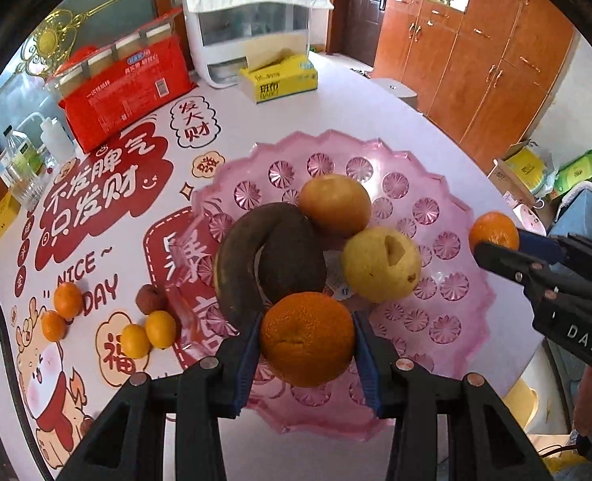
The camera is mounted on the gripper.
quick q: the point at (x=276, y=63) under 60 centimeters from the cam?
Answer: yep
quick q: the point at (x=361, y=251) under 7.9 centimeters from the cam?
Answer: nope
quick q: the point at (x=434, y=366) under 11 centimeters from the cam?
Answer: nope
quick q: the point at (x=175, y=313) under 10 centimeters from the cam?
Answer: nope
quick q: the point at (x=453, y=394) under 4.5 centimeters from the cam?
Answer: nope
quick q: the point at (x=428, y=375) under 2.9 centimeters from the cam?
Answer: nope
